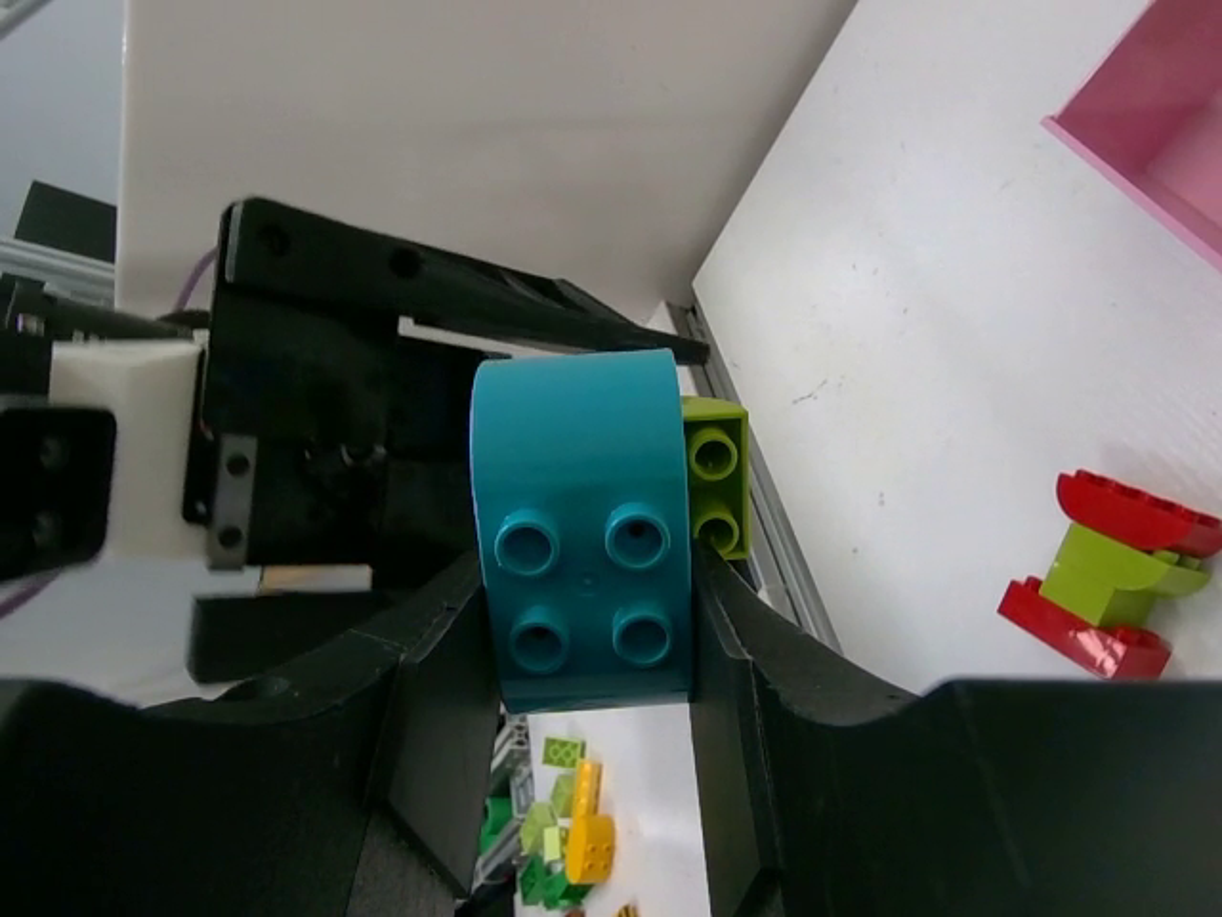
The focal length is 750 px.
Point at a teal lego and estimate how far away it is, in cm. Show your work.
Location: (579, 457)
Edges: (570, 357), (595, 706)
Size in pixels = sqrt((595 - 570)**2 + (706 - 357)**2) = 350 px
True size ~ 5.6 cm
Distance = focal length * true size / size in pixels = 750 * 5.6 / 350 = 12.0 cm
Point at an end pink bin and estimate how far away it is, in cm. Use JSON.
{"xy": [1142, 123], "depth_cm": 36.0}
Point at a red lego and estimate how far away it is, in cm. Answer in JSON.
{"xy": [1127, 514], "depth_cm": 32.6}
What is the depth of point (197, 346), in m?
0.209
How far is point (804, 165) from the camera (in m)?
0.668
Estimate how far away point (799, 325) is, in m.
0.628
